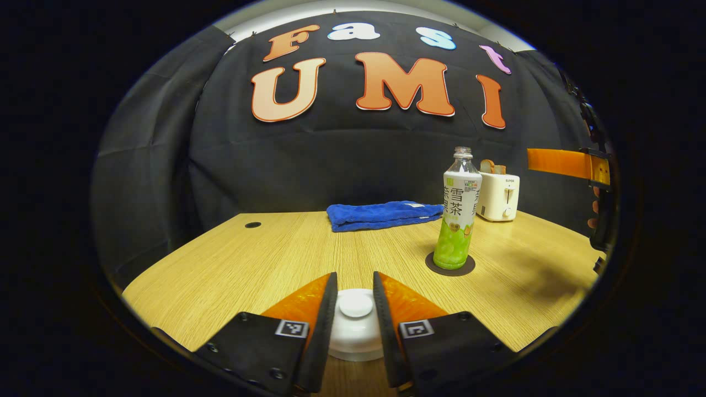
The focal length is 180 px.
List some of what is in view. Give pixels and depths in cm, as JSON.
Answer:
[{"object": "white lid", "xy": [356, 330], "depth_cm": 8.6}, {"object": "dark round coaster", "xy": [459, 271], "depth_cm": 24.8}, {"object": "table", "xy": [265, 259], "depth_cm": 32.8}, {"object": "white toaster", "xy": [498, 194], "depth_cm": 40.6}, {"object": "folded blue towel", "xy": [380, 214], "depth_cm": 53.4}]

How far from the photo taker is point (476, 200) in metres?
0.224

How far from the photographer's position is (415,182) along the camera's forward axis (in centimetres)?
63.3

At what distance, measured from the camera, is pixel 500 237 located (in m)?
0.338

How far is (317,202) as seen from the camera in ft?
2.184

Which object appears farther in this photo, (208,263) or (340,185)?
(340,185)

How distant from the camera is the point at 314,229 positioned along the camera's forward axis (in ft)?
1.715

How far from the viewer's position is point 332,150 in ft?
1.970

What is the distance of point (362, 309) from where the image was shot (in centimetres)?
10.3

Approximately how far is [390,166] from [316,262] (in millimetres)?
453

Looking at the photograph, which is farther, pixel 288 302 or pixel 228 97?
pixel 228 97

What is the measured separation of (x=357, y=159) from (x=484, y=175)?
17.60 inches

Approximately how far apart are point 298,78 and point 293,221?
63.8cm

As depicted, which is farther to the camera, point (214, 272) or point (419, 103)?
point (419, 103)

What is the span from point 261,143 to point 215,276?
1.830 feet

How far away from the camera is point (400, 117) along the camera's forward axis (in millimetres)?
552

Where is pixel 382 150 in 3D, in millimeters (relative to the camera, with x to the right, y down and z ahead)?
(106, -202, 598)

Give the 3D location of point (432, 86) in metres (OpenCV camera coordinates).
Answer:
(0.307, -0.500, 0.498)
